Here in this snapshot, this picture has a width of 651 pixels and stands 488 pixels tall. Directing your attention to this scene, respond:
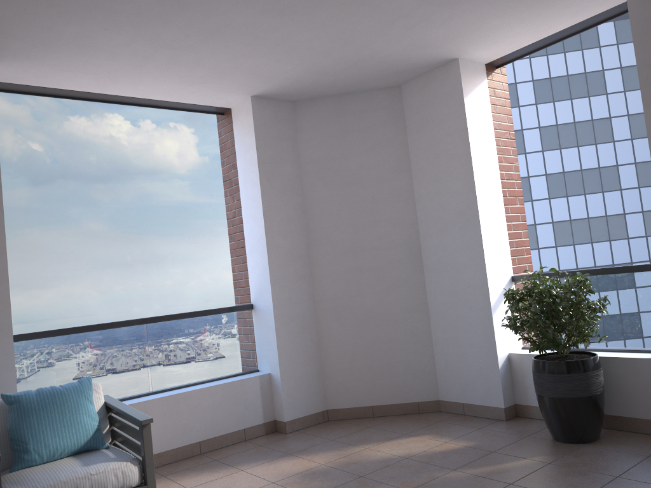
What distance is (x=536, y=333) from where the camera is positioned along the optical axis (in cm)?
380

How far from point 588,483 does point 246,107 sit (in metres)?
3.79

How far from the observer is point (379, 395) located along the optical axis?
195 inches

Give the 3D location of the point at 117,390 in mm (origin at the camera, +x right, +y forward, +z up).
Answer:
(-1572, 4258, -1107)

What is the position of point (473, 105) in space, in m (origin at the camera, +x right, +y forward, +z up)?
(1.20, 4.59, 1.13)

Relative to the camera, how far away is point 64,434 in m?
3.13

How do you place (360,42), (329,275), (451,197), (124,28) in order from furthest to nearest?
(329,275) → (451,197) → (360,42) → (124,28)

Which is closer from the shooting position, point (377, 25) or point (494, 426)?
point (377, 25)

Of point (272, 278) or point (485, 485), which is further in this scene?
point (272, 278)

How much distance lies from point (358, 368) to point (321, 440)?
0.78 meters

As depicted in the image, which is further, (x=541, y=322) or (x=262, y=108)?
(x=262, y=108)

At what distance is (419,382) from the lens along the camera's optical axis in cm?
491

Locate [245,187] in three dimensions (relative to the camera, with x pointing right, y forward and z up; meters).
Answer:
(-0.71, 5.04, 0.50)

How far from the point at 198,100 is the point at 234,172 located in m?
0.72

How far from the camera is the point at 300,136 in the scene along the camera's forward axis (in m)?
5.15

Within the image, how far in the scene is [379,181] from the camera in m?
5.04

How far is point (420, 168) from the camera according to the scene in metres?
4.93

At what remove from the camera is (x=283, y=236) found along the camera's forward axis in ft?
16.2

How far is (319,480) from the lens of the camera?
11.6ft

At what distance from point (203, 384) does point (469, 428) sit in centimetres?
213

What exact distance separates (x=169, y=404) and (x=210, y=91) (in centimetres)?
253

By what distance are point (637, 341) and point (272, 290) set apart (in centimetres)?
277

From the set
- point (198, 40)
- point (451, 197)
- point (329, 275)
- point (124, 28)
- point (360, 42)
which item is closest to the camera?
point (124, 28)
